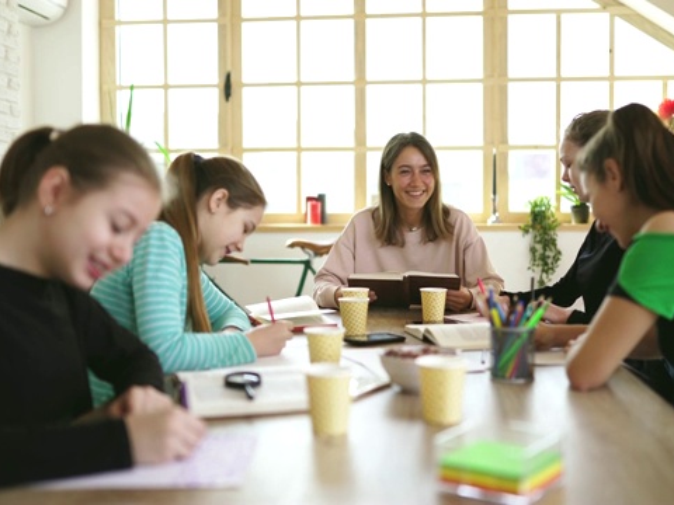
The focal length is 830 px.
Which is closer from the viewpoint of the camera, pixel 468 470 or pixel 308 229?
pixel 468 470

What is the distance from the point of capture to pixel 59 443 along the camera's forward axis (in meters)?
0.93

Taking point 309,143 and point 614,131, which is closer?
point 614,131

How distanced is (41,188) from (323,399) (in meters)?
0.48

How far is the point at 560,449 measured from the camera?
916 mm

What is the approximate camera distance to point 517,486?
33.1 inches

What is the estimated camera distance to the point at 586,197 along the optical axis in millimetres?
1825

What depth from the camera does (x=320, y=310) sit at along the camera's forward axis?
8.20ft

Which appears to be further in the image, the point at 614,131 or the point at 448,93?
the point at 448,93

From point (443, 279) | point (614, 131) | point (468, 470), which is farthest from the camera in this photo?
point (443, 279)

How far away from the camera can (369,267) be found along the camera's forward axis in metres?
3.07

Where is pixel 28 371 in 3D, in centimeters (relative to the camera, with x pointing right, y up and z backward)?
(-43, -17, -118)

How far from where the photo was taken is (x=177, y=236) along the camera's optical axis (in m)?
1.65

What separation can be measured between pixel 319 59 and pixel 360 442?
497 cm

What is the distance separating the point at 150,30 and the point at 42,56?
76cm

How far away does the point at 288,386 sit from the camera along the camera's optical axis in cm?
136

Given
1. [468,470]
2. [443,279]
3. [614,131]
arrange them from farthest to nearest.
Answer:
[443,279], [614,131], [468,470]

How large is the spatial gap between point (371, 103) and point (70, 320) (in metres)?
4.64

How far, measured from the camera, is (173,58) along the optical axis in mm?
5894

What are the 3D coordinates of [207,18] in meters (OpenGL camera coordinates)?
(-0.91, 1.63, -5.83)

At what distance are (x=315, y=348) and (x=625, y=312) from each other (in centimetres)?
57

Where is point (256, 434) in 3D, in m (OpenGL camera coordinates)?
(-0.11, -0.24, -1.12)

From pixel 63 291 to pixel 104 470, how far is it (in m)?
0.48
